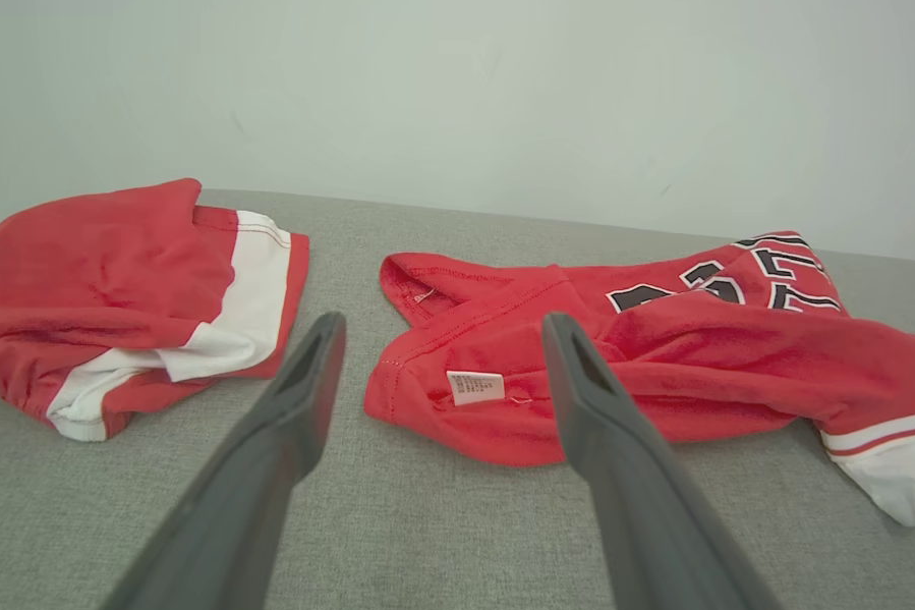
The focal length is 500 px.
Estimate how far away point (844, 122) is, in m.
0.622
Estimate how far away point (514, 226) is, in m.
0.466
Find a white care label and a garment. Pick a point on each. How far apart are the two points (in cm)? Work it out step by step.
White care label: at (476, 385), depth ≈ 23.7 cm
Garment: at (124, 293), depth ≈ 24.8 cm
Offset in the image plane ≈ 18.1 cm
Depth offset = 24.8 − 23.7 = 1.1 cm
Distance = √(offset in the image plane² + depth offset²) = √(18.1² + 1.1²) = 18.1 cm
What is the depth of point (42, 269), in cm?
24.2
